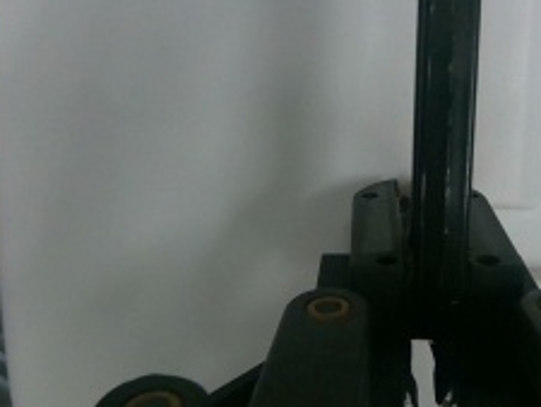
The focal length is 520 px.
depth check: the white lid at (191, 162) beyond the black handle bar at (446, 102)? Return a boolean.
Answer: true
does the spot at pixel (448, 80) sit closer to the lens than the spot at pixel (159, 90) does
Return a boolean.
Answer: true
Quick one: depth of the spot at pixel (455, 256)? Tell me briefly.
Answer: That's 7.7 cm.
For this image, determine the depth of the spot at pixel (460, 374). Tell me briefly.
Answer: Approximately 7.8 cm.
